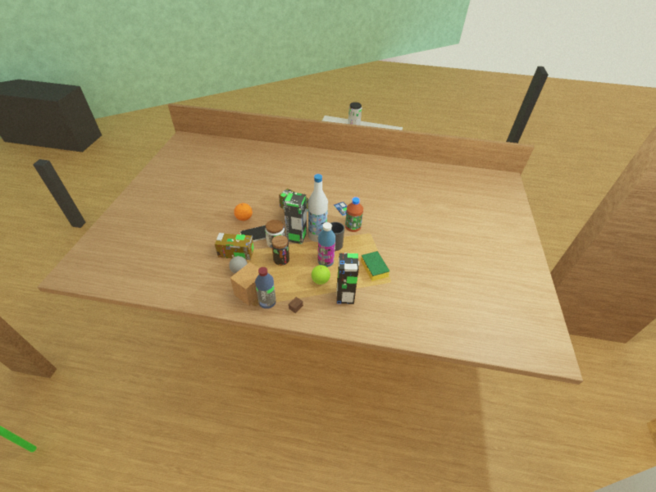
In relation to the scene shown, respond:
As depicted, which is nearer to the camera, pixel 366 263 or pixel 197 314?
pixel 197 314

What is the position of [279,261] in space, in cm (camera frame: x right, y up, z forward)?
(-18.6, -5.8, 143.0)

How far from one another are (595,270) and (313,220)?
1.474 m

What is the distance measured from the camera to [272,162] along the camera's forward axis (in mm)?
1932

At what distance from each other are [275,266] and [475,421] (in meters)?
1.334

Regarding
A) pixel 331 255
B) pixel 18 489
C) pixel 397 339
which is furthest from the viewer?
pixel 18 489

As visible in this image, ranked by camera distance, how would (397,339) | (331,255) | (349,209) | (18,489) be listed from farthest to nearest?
(18,489) → (349,209) → (331,255) → (397,339)

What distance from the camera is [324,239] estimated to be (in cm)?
135.6

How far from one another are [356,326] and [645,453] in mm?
1722

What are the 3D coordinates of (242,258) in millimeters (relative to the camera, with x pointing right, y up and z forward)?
(-318, -47, 1394)

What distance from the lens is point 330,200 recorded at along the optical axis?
5.699 feet

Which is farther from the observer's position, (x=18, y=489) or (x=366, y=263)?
(x=18, y=489)

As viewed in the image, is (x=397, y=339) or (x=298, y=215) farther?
(x=298, y=215)

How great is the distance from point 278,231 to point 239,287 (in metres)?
0.282

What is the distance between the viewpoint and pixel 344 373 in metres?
2.069

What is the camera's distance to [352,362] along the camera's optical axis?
211.7 centimetres

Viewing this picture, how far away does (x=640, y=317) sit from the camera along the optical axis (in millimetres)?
2070

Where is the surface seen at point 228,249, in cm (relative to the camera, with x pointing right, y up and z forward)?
(-38.0, -1.4, 143.5)

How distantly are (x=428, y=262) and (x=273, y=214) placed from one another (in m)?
0.692

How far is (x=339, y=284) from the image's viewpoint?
49.51 inches

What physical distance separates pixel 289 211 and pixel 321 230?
0.510 ft

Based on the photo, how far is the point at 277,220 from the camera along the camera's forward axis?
1479 mm

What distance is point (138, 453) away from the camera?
1766 mm
